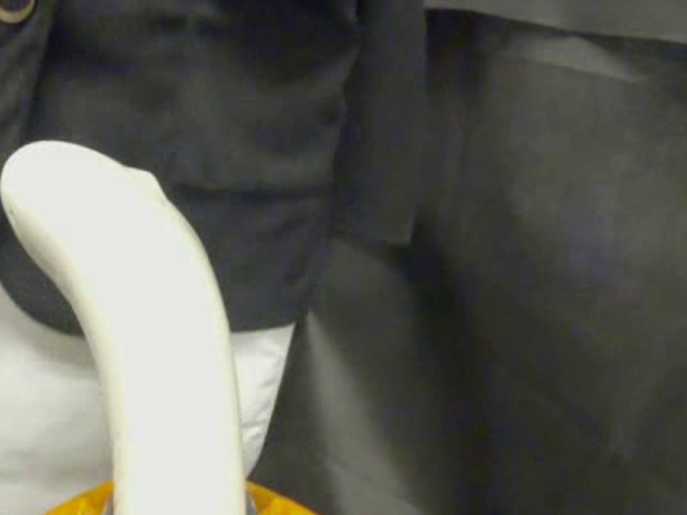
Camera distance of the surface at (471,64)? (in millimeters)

479 millimeters.

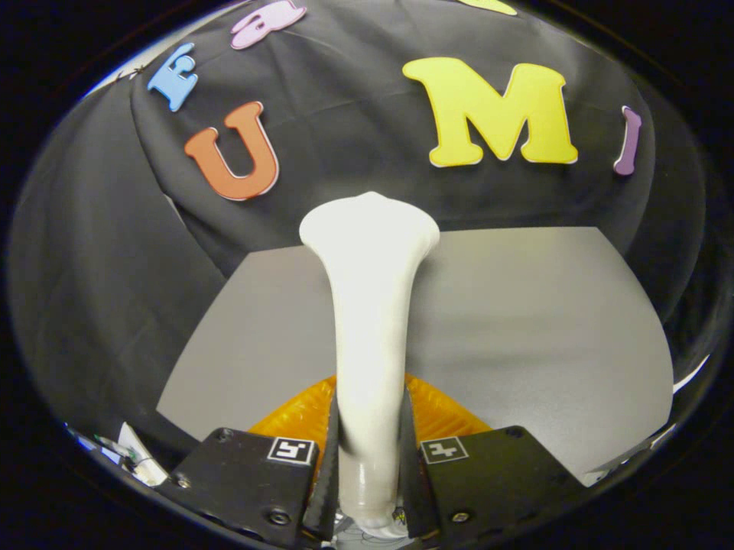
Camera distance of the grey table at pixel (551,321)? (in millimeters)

161 millimeters.

